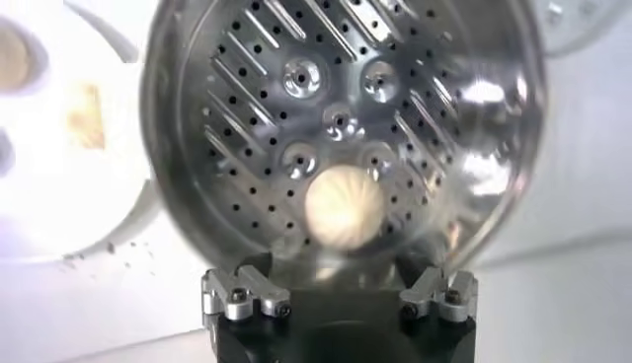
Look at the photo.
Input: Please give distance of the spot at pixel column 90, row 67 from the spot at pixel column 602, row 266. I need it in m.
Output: Estimated: 0.854m.
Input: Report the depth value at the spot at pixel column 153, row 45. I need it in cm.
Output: Somewhere near 20.0cm.
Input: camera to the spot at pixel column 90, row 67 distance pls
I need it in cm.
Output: About 37.4cm.
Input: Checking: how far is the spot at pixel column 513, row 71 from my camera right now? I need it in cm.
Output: Depth: 26.2cm.
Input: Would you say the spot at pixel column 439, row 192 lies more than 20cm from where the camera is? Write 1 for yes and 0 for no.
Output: 1
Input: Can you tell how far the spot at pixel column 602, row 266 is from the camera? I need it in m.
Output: Depth: 0.578m.
